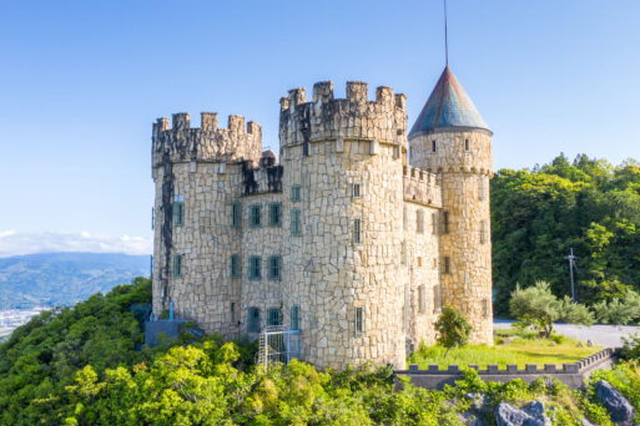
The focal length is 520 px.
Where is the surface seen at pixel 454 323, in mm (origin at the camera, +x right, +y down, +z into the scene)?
(7473, 6127, 28611)

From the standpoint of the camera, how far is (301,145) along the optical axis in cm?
2331

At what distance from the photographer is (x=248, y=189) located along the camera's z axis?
91.4 ft

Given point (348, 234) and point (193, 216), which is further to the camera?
point (193, 216)

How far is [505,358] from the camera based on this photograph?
26046 millimetres

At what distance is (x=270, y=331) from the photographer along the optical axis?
22910 millimetres

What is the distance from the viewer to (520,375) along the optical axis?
22.4 m

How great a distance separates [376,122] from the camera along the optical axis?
22813mm

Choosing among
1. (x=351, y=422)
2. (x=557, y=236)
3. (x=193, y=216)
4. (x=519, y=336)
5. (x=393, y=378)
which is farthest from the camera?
(x=557, y=236)

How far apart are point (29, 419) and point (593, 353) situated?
28.8 meters

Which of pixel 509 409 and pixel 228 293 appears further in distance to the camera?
pixel 228 293

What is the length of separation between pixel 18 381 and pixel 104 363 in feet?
15.2

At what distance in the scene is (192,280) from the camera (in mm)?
27269

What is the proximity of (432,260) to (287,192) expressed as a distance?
1075 centimetres

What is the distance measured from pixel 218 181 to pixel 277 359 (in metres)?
10.3

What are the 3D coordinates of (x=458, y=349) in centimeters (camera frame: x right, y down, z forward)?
(755, 745, 2810)

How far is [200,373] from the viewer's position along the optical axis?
71.7 ft

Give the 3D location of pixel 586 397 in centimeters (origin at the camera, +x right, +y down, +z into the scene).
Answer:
(1185, 822, 2288)

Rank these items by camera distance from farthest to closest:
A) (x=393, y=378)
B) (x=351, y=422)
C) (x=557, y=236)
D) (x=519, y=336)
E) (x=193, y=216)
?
(x=557, y=236) → (x=519, y=336) → (x=193, y=216) → (x=393, y=378) → (x=351, y=422)

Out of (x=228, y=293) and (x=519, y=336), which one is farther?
(x=519, y=336)

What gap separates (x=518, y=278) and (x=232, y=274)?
3716 cm

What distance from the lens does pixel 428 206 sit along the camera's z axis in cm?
3015

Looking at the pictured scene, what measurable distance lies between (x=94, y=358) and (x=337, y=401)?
43.4 ft
